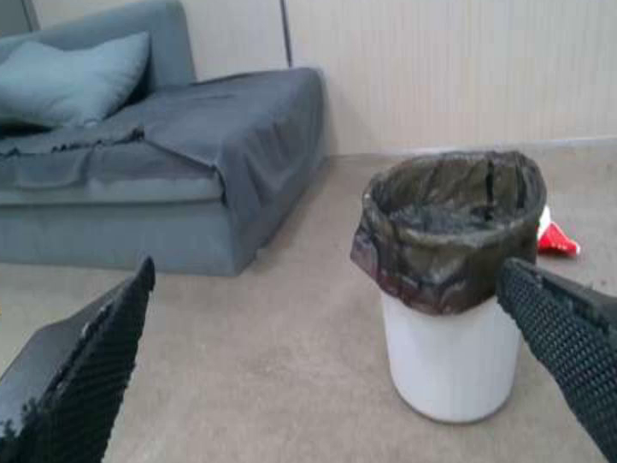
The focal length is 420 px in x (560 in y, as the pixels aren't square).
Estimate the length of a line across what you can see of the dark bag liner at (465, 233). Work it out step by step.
True span ~ 23.7 cm
Opposite edges: (355, 233), (536, 233)
Span in the image = 536 - 355 = 181 px
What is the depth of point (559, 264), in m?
0.897
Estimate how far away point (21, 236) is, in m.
1.403
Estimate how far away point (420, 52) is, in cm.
147.0
